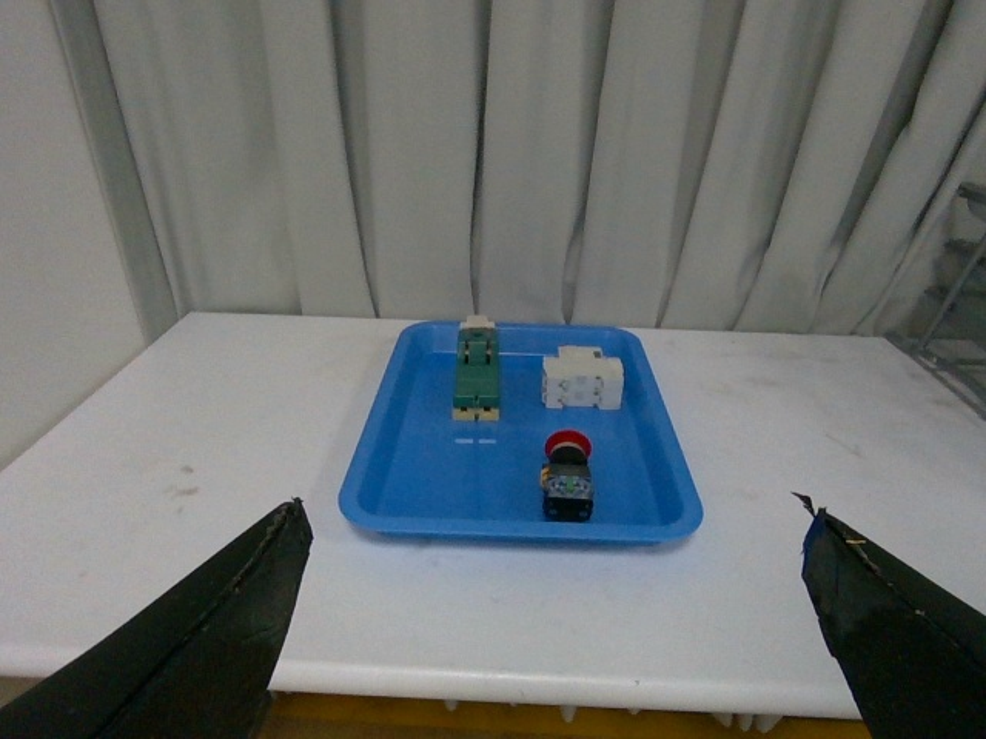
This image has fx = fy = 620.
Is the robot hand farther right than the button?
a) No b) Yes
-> a
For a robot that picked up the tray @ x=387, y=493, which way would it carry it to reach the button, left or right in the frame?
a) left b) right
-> b
